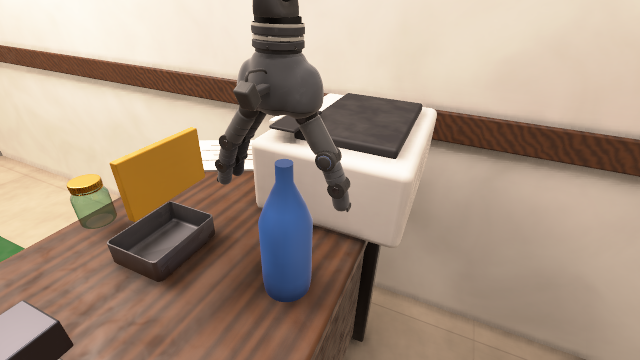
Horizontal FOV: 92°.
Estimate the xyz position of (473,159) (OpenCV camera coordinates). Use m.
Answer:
(0.511, -0.068, 1.039)

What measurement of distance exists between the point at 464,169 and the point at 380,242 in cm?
59.6

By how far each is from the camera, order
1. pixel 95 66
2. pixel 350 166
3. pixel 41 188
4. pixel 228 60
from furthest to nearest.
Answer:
pixel 41 188 → pixel 95 66 → pixel 228 60 → pixel 350 166

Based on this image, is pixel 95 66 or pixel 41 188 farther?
pixel 41 188

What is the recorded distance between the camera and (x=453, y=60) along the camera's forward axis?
931 mm

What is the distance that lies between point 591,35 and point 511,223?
596mm

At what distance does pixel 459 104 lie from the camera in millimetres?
979

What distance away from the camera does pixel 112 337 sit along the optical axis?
0.46 metres

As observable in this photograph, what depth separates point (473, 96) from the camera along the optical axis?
95.3 cm

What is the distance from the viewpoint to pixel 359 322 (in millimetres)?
1183

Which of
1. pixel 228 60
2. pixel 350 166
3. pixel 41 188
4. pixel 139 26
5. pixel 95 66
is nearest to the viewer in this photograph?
pixel 350 166

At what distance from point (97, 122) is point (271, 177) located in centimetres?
165.4

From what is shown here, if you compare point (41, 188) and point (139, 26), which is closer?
point (139, 26)

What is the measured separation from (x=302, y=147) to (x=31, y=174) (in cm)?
263.6

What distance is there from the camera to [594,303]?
109.6cm

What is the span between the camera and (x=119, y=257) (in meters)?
0.56

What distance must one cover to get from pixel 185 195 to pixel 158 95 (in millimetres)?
945

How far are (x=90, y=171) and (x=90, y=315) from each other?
198.1 cm

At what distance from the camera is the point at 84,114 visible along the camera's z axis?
180.5 cm

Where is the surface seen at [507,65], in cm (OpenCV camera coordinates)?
(53.1, -32.4, 88.3)

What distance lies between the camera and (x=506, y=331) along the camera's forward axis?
1.30m

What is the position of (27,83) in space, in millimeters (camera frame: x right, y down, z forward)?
(-1777, -586, 1896)

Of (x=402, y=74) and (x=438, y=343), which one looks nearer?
(x=402, y=74)
